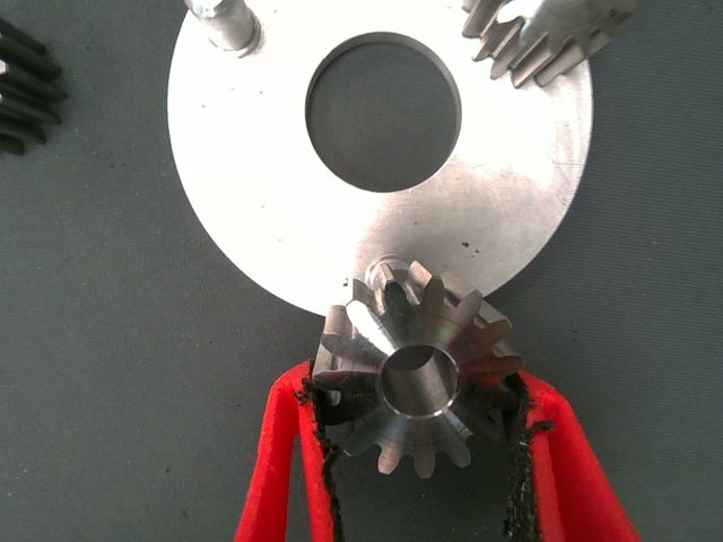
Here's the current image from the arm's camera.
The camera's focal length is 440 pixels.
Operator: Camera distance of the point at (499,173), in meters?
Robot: The camera is 0.142 meters from the point at (499,173).
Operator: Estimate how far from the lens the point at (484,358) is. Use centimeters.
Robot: About 8.3 centimeters from the camera.
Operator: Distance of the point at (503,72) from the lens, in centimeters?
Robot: About 13.6 centimeters from the camera.
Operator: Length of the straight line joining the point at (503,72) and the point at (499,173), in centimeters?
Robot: The distance is about 3.1 centimeters.
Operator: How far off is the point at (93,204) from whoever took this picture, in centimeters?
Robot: The depth is 14.3 centimeters.
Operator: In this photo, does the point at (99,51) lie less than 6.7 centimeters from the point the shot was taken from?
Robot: no
